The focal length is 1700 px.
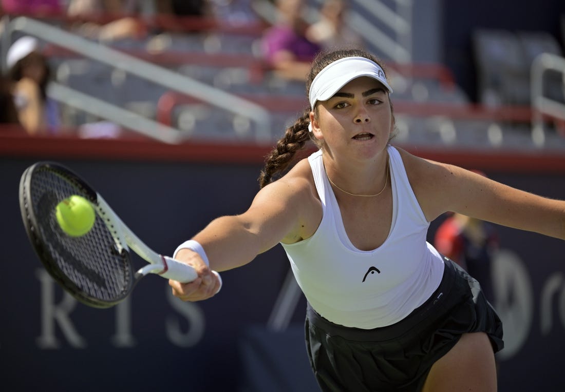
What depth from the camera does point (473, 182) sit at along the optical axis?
6453 mm

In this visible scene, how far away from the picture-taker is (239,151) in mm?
12977

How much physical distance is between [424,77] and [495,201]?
571 inches

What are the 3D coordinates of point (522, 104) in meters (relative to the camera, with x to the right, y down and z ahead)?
(3.34, -1.28, 23.72)

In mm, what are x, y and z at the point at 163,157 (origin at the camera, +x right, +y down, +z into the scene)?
(-878, -281, 12516)

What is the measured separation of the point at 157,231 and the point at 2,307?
1397mm

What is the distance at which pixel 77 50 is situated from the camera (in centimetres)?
1518

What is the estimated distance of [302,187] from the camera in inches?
237

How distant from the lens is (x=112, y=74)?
54.9ft

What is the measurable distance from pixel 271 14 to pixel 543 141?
14.2 ft

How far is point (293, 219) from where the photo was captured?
5.74m

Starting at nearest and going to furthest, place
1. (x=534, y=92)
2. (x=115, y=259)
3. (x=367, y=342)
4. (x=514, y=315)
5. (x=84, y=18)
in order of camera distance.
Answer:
1. (x=115, y=259)
2. (x=367, y=342)
3. (x=514, y=315)
4. (x=84, y=18)
5. (x=534, y=92)

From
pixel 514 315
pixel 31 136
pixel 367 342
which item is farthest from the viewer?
pixel 514 315

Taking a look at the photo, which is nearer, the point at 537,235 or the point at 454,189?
the point at 454,189

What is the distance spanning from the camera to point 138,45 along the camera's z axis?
18187 mm

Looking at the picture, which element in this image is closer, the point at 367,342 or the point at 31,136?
the point at 367,342

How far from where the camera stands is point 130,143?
12258mm

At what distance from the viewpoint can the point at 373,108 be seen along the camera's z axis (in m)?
6.09

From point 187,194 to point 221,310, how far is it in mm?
915

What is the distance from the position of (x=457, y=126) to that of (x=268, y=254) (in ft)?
19.7

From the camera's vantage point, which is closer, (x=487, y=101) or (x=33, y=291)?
(x=33, y=291)

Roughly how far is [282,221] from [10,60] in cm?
885

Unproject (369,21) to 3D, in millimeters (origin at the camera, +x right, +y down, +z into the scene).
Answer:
(1227, -2473, 24125)
